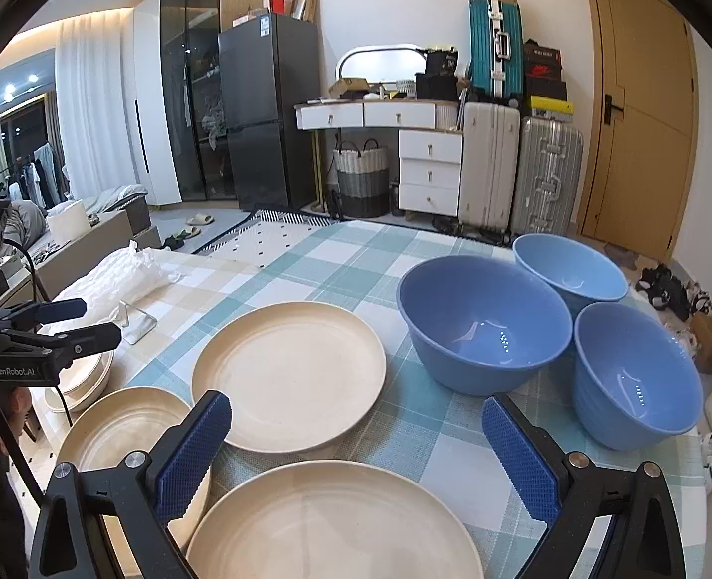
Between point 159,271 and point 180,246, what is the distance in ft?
4.694

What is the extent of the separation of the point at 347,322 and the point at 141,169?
3819mm

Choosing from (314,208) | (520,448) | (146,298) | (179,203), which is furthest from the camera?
(179,203)

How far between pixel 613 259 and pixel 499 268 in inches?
80.29

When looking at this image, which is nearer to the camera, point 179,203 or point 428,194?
point 428,194

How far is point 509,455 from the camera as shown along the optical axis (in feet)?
0.254

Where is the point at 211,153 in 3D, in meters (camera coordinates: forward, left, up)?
(2.342, 1.300, 1.245)

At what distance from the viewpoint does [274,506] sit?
0.192 meters

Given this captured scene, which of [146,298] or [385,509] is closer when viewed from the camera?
[385,509]

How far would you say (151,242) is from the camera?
1.499 m

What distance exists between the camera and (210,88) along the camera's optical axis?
1961 mm

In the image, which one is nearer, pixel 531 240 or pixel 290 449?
pixel 290 449

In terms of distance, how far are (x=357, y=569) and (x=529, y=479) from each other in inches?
6.97

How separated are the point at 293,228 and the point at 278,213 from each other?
14.14 inches

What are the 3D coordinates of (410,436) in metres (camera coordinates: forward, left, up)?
(0.254, -0.050, -0.134)

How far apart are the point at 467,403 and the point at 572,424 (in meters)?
0.123

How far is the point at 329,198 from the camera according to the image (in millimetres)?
2247

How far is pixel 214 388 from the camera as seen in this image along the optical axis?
0.280 metres

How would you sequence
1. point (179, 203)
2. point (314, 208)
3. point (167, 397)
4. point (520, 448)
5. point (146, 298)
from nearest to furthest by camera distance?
point (520, 448) < point (167, 397) < point (146, 298) < point (314, 208) < point (179, 203)

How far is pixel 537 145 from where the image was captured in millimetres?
1303

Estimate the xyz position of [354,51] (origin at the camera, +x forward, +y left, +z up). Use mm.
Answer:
(1761, 14, 1774)

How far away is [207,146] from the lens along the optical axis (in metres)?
2.310

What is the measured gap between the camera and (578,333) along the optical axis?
8.76 inches
